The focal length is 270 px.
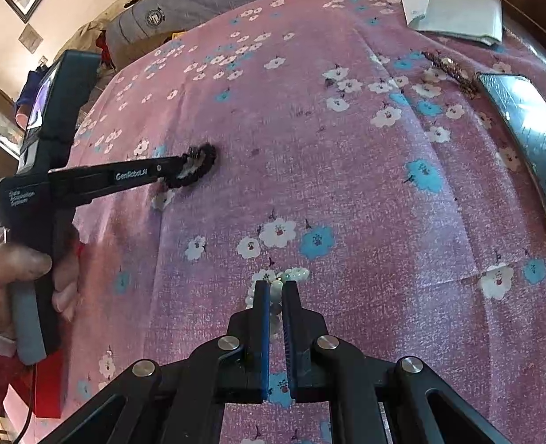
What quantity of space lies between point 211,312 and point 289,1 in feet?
1.71

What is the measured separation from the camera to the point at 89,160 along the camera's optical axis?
15.27 inches

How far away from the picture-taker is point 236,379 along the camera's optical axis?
0.217 ft

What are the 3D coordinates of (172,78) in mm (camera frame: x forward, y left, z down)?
(397, 173, -245)

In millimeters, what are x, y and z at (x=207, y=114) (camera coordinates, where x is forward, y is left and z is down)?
(295, 76, -126)

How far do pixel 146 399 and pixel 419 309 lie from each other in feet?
0.47

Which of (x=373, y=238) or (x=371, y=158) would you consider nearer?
(x=373, y=238)

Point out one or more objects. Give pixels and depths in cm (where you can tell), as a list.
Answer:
- folded white paper (453,13)
- thin dark chain (451,71)
- phone (542,150)
- scrunchie (196,168): 24.8 cm
- pearl bracelet (275,289)

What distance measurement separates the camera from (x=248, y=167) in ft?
0.76

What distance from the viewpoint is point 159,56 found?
500 millimetres

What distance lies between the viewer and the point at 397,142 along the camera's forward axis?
7.36 inches

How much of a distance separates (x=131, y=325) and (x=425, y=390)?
227mm

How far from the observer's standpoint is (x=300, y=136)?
0.741 ft

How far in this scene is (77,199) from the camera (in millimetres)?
123

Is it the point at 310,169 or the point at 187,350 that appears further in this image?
the point at 310,169

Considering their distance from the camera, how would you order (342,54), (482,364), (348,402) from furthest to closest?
(342,54)
(482,364)
(348,402)

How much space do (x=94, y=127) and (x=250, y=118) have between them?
408 mm

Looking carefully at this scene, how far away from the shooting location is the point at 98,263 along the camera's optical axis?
0.842 feet
